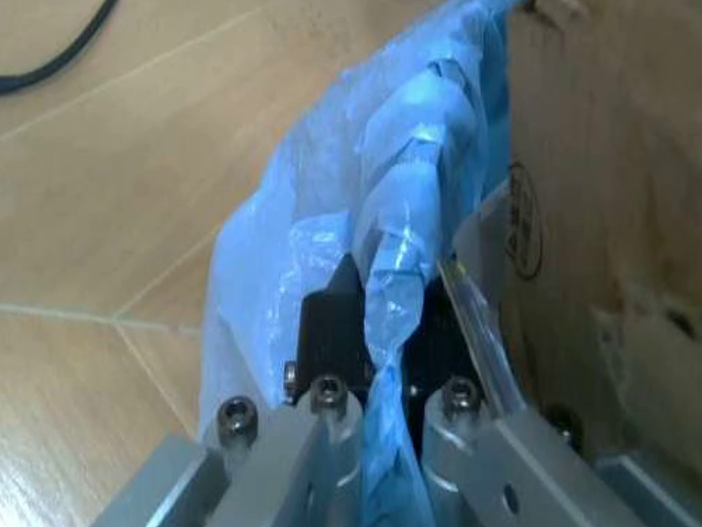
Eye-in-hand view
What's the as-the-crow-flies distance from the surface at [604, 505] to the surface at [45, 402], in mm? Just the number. 322
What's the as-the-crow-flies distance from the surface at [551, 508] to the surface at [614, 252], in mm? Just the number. 40
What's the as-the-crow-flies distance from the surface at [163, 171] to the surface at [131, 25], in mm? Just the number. 126
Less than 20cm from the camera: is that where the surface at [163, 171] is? No.
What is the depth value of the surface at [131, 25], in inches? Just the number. 16.7
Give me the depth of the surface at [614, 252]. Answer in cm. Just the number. 8.9
